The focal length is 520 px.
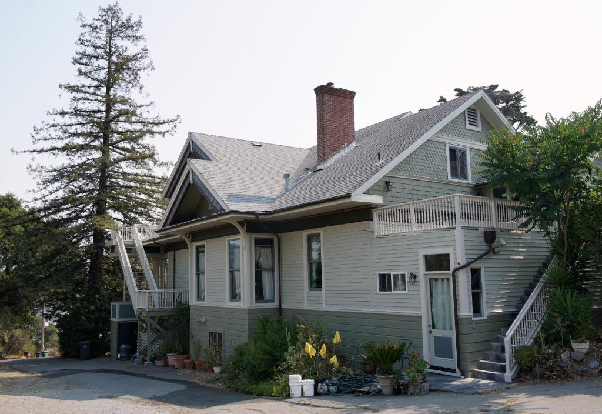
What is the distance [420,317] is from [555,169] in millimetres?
4686

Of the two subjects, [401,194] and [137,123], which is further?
[137,123]

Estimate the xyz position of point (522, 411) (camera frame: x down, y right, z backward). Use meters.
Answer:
(3.30, 3.57, -8.44)

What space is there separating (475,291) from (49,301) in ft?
83.4

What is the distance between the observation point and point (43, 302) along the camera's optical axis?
97.7 feet

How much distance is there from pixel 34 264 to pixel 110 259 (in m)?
3.94

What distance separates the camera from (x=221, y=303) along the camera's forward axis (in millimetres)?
17344

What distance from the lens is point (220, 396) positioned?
12.7m

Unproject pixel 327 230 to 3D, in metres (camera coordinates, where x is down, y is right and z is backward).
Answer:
(0.67, 0.76, -15.12)

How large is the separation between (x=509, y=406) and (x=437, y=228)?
4336 millimetres

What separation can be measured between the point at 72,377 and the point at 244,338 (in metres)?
6.63

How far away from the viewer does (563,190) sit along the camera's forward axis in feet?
41.2

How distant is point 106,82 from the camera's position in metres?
30.6

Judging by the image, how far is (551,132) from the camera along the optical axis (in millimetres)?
12508

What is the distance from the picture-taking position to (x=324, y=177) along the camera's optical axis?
54.6 ft

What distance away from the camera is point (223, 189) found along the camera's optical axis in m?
16.6

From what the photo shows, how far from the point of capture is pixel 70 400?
12922mm

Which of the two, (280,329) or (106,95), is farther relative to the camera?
(106,95)

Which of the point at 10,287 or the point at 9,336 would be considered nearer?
the point at 10,287

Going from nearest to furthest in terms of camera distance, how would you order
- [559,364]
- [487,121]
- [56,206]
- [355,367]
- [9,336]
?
[559,364], [355,367], [487,121], [56,206], [9,336]

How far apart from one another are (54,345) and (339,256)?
49.5m

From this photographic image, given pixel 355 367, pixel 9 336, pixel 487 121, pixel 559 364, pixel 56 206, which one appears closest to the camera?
pixel 559 364

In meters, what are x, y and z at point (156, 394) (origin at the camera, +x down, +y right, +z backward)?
(4.82, -3.72, -13.41)
